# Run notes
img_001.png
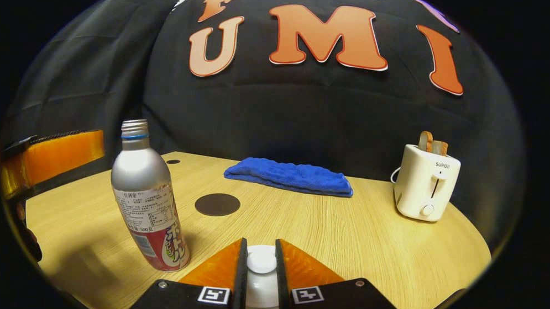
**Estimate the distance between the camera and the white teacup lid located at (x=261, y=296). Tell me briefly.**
It's 78 millimetres away.

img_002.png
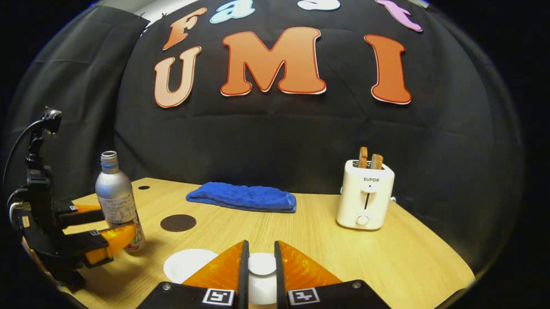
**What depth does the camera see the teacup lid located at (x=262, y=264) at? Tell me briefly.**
It's 105 millimetres away.

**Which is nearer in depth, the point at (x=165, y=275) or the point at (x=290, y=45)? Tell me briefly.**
The point at (x=165, y=275) is closer.

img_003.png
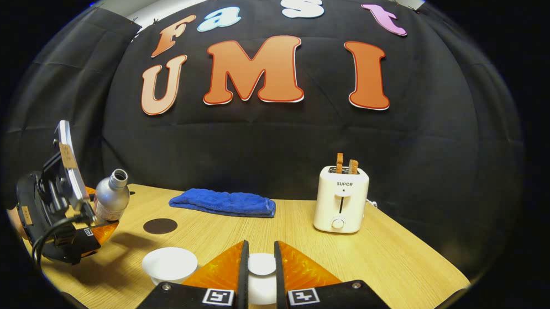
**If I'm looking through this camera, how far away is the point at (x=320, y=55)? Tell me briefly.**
519 millimetres, roughly.

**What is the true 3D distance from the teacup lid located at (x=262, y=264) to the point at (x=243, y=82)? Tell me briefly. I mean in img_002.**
Estimated: 640 millimetres.

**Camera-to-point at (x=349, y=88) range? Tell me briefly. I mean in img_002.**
Maybe 500 millimetres.

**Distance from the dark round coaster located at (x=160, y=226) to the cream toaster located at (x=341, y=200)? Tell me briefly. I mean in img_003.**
I'd say 475 millimetres.

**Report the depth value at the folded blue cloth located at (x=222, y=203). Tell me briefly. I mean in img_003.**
Around 549 millimetres.

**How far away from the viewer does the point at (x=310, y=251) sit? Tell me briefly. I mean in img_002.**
Around 303 millimetres.

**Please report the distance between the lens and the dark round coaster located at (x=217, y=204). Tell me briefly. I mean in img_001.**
Close to 354 millimetres.

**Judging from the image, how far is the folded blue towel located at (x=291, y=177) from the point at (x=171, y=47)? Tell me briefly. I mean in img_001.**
It comes to 957 millimetres.

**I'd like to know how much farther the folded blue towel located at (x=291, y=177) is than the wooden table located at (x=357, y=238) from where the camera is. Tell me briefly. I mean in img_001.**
That's about 236 millimetres.

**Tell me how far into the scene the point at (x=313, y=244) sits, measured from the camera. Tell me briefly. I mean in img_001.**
It's roughly 244 millimetres from the lens.

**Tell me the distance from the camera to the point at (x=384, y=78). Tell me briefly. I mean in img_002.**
442 millimetres, roughly.

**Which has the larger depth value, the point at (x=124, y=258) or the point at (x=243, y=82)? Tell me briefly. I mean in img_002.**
My answer is the point at (x=243, y=82).

